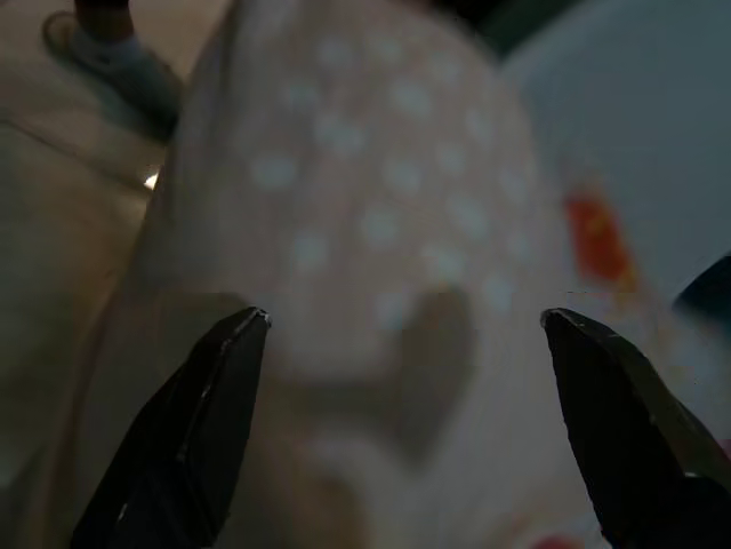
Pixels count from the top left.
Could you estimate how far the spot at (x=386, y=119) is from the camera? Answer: 17 cm
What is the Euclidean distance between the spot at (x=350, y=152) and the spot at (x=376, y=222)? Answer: 3 cm
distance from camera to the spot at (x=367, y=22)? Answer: 18 cm
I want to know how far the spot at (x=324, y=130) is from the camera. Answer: 16 cm
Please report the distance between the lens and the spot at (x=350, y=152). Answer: 16 cm
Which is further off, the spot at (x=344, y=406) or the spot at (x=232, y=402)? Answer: the spot at (x=344, y=406)
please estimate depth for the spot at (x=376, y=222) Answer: 14 cm
